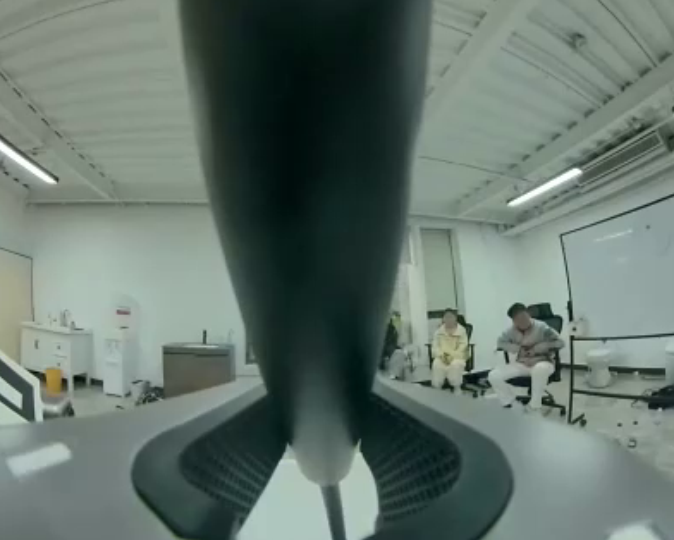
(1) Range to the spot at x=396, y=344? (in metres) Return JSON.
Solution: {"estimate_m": 3.443}
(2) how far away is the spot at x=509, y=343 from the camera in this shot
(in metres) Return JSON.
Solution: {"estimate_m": 2.315}
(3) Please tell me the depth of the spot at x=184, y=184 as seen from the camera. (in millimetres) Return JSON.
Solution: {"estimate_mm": 3060}
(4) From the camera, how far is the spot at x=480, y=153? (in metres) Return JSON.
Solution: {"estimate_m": 2.571}
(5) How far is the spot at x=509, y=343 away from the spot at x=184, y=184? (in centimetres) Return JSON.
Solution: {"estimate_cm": 427.2}
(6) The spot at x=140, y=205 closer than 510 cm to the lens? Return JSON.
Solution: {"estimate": true}
